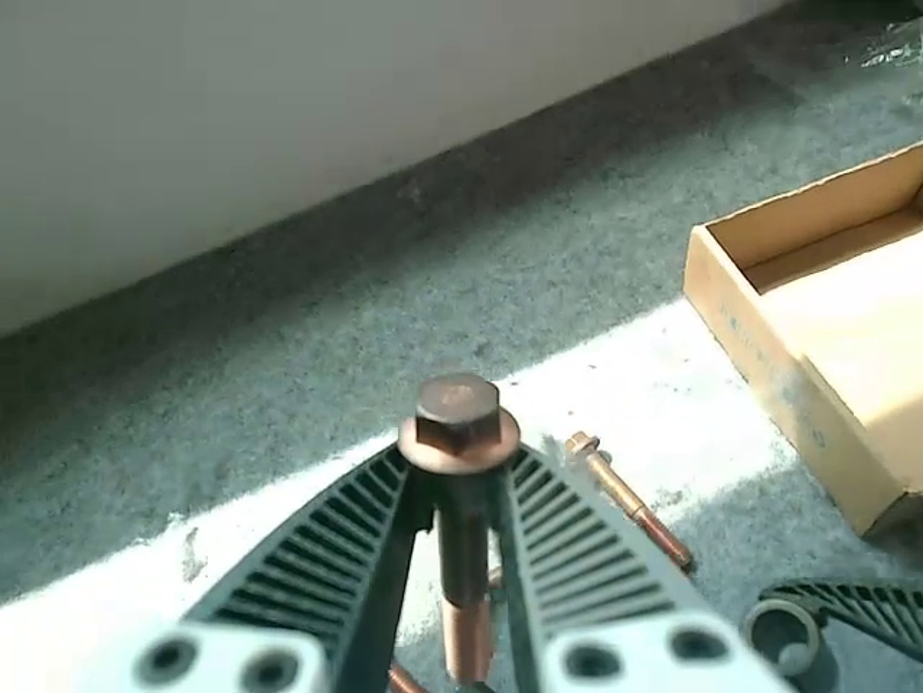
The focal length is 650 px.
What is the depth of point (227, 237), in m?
0.462
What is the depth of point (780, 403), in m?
0.305
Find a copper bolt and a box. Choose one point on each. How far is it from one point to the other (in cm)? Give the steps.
Copper bolt: pixel (581, 446), depth ≈ 32.6 cm
Box: pixel (805, 280), depth ≈ 36.3 cm
Offset in the image plane ≈ 15.7 cm
Depth offset = 36.3 − 32.6 = 3.7 cm
Straight-line distance = √(offset in the image plane² + depth offset²) = √(15.7² + 3.7²) = 16.1 cm
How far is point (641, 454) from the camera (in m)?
0.321
